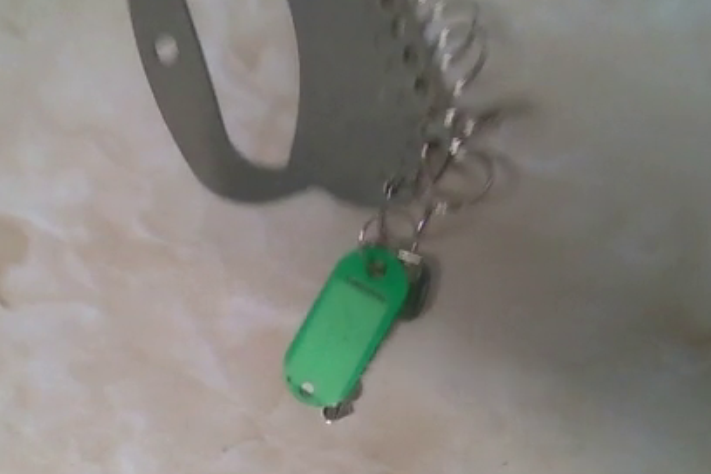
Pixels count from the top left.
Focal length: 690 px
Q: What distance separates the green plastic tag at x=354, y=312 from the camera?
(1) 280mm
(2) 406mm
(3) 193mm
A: (3)
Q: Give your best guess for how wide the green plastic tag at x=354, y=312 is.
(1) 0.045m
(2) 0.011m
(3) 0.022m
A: (3)
